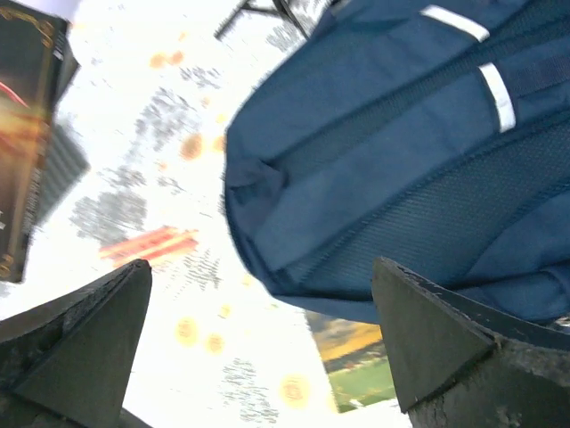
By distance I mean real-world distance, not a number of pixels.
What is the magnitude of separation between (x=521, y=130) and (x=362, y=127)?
12.9 centimetres

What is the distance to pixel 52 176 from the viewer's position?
0.598 meters

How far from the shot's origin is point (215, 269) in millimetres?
457

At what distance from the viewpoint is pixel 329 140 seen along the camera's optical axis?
377mm

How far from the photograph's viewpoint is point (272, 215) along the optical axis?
0.367 m

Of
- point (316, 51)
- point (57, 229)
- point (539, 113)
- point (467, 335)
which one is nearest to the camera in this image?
point (467, 335)

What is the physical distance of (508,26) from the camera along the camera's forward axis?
351 millimetres

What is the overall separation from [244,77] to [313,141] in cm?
19.6

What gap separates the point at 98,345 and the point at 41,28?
0.293 m

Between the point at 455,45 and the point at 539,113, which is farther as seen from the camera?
the point at 455,45

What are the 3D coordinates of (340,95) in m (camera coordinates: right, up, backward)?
(0.053, 0.114, -0.378)

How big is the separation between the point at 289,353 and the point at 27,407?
35.4cm

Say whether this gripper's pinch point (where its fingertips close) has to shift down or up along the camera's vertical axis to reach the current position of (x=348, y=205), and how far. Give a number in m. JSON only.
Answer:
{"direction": "up", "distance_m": 0.027}

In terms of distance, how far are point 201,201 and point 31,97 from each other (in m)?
0.236

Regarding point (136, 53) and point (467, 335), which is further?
point (136, 53)

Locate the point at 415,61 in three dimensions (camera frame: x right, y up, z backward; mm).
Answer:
(119, 139, -361)

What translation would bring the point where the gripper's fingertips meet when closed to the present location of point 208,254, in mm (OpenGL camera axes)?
(-83, -29, -317)

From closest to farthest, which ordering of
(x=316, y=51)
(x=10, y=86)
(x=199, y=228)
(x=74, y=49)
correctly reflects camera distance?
(x=10, y=86)
(x=316, y=51)
(x=199, y=228)
(x=74, y=49)

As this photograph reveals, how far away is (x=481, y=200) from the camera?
31.9 cm

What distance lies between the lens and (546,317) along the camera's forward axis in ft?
0.956

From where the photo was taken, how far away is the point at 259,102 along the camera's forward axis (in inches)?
15.99

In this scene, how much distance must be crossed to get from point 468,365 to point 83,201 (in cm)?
59.6

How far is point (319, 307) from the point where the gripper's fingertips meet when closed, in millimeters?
211

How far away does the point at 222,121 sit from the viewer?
51.2cm

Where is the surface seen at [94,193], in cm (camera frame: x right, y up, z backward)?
(-28.5, 3.0, -56.0)

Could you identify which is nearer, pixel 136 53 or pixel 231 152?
pixel 231 152

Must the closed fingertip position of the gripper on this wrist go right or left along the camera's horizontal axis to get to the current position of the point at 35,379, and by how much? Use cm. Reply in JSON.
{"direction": "left", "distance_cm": 3.9}
